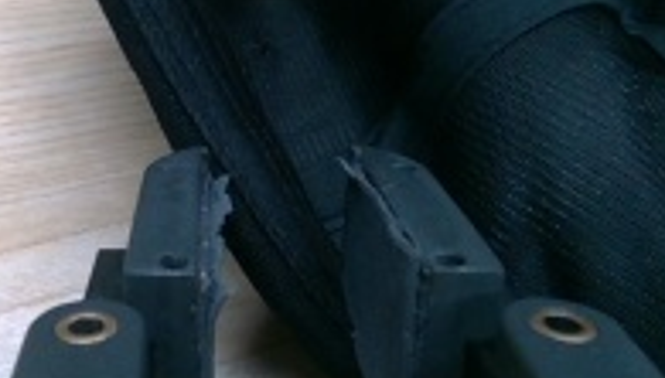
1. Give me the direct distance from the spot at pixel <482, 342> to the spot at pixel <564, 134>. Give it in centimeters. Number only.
4.0
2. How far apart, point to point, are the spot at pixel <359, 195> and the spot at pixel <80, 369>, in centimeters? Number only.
4.4
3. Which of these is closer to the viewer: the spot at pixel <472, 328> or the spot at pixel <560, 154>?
spot at pixel <472, 328>
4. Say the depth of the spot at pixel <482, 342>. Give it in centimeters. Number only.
7.7
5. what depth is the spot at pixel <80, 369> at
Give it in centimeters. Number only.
6.1
